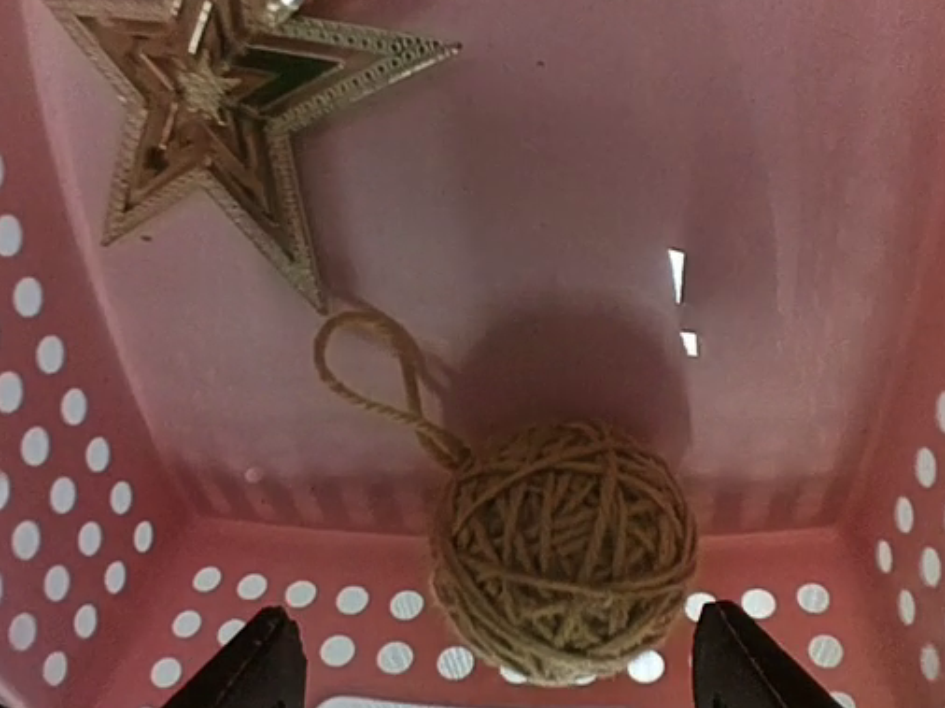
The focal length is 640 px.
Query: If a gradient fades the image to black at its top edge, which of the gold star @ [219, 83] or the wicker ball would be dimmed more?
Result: the gold star
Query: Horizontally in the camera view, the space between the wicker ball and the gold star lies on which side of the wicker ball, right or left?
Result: left
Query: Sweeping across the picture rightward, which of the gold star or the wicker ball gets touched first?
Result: the gold star
